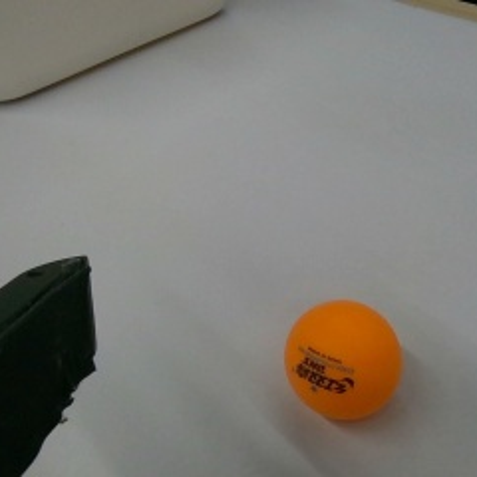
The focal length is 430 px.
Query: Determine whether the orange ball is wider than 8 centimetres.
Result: No.
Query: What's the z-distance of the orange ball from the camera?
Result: Roughly 13.2 centimetres from the viewpoint.
